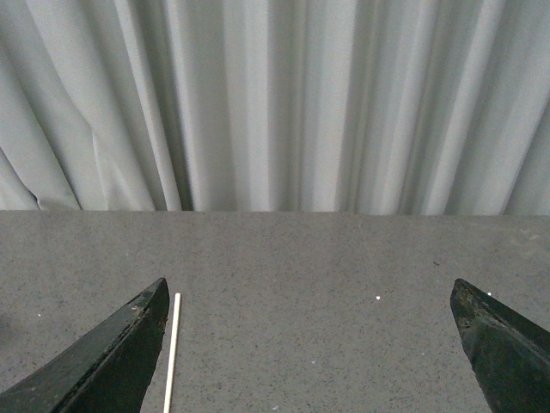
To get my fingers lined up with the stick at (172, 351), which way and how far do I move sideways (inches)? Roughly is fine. Left 5 in.
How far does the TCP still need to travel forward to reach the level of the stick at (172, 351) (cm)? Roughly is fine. Roughly 20 cm.
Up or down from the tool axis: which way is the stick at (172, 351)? Down.
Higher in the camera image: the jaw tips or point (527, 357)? The jaw tips.
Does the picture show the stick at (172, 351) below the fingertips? Yes.
